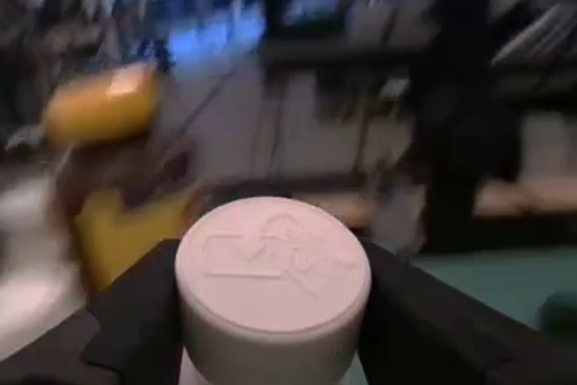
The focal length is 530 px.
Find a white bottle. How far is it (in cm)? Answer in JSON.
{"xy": [270, 314], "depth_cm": 8.2}
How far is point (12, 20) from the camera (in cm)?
429.6
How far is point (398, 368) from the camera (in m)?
0.080
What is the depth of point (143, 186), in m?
0.221
